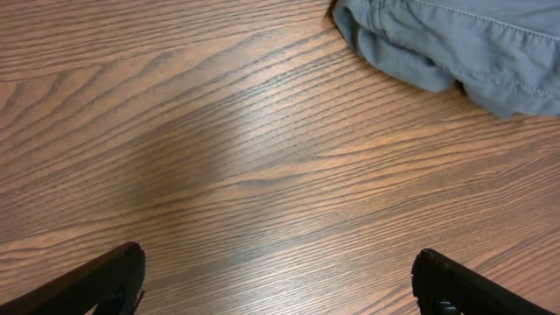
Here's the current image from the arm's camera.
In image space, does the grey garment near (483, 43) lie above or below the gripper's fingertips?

Above.

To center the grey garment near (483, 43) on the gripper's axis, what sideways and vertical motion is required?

Right: 17cm / up: 5cm.

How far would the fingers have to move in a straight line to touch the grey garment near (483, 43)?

Roughly 26cm.

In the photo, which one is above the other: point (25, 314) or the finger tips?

The finger tips.

